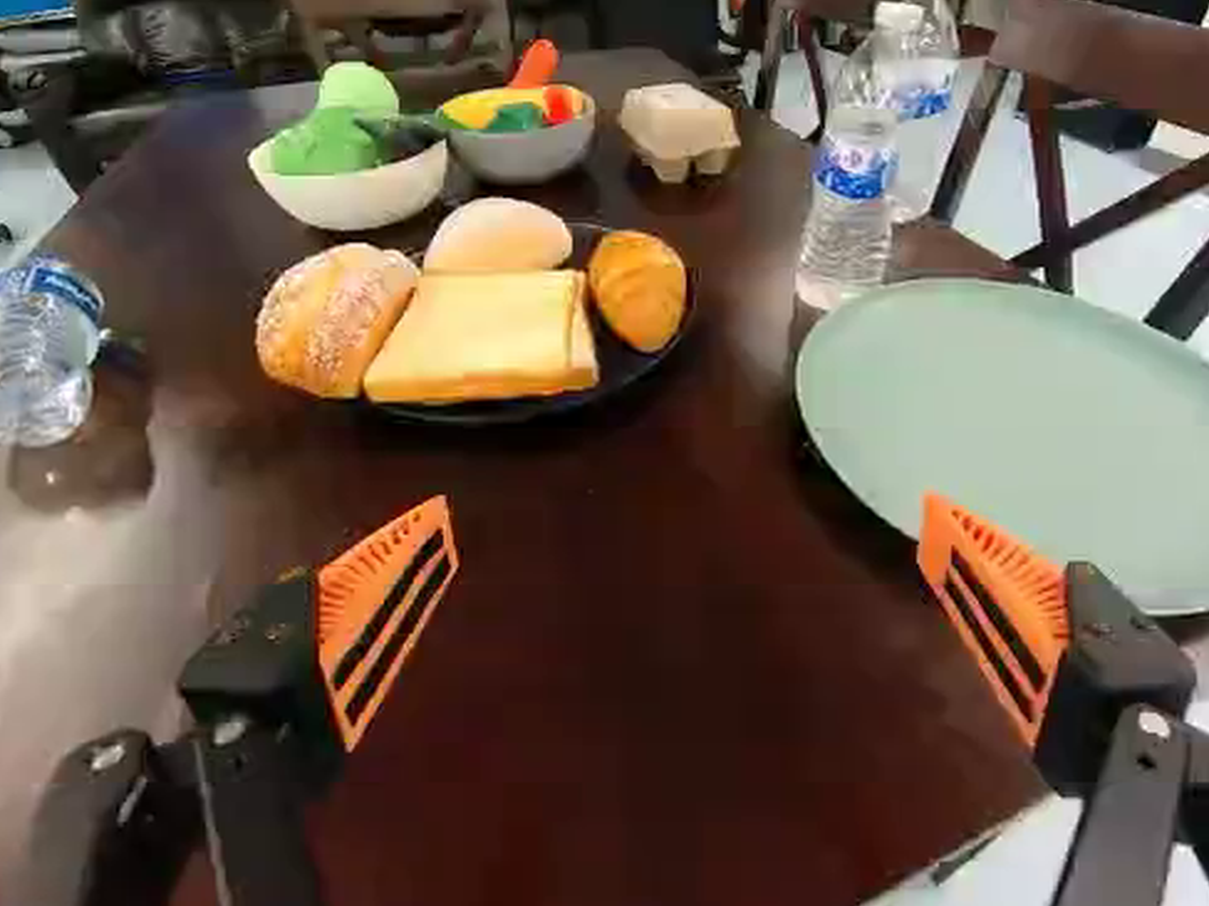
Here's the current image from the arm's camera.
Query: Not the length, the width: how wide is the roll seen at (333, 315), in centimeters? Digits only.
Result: 6.7
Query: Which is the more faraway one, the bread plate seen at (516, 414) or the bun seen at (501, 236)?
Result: bun
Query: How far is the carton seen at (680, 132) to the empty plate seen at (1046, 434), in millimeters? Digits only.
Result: 431
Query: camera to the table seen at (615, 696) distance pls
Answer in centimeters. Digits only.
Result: 22.5
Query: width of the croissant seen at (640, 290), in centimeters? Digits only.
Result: 7.6
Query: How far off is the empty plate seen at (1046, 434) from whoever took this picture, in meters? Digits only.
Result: 0.322
